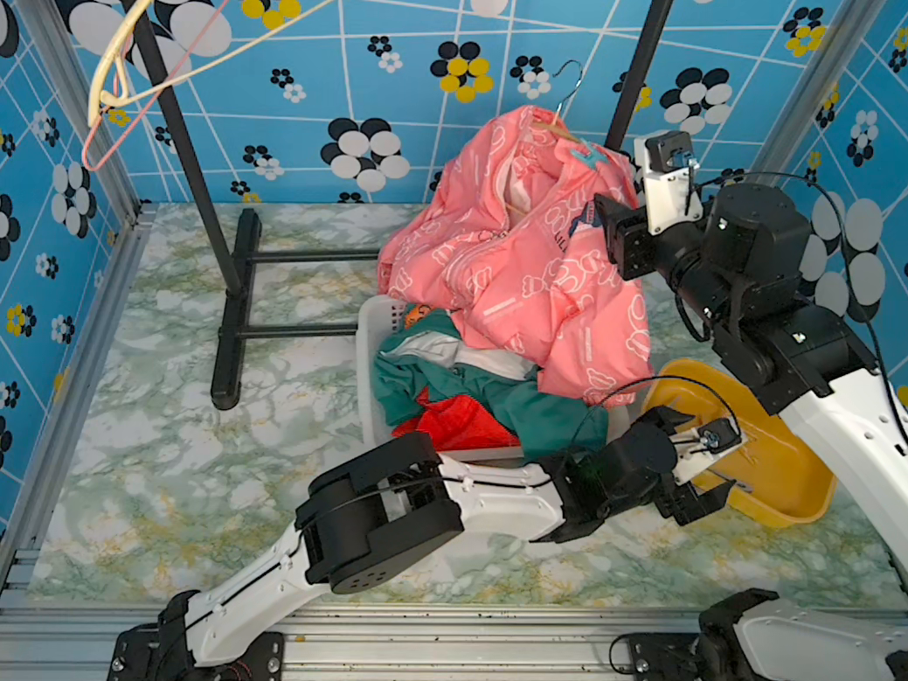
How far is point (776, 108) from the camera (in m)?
1.10
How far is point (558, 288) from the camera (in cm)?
72.6
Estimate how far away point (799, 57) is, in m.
1.01
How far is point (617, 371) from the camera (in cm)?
68.3
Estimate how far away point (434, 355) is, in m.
0.89
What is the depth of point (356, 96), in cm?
109.4
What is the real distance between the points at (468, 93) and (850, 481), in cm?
79.0
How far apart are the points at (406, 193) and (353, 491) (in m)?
0.75
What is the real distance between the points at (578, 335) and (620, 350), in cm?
4.7
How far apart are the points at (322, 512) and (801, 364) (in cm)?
39.9
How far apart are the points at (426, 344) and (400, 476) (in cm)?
36.3
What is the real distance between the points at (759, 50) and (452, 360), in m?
0.69
